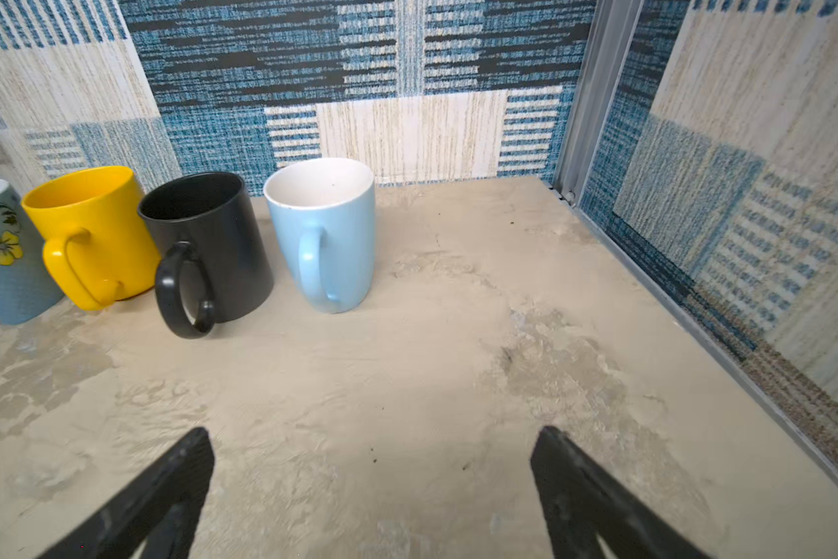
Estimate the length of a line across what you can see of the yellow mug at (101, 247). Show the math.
True span ≈ 12.1 cm
Edge pixels: (72, 172), (121, 299)
Span in pixels = √((121 − 72)² + (299 − 172)²) = 136 px
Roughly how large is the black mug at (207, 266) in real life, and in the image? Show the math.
True span ≈ 12.2 cm
Edge pixels: (181, 178), (224, 321)
Span in pixels = √((224 − 181)² + (321 − 178)²) = 149 px
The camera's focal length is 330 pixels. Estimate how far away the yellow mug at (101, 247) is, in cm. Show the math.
Depth = focal length × true span / span in pixels = 330 × 12.1 / 136 = 29.4 cm
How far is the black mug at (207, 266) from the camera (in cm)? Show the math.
Depth = focal length × true span / span in pixels = 330 × 12.2 / 149 = 27.0 cm
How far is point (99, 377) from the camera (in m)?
0.256
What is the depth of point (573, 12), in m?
0.384
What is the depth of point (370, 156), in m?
0.480
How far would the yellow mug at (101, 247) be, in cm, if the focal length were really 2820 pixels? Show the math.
Depth = focal length × true span / span in pixels = 2820 × 12.1 / 136 = 250.9 cm
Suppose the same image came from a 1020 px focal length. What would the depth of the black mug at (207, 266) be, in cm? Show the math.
Depth = focal length × true span / span in pixels = 1020 × 12.2 / 149 = 83.5 cm
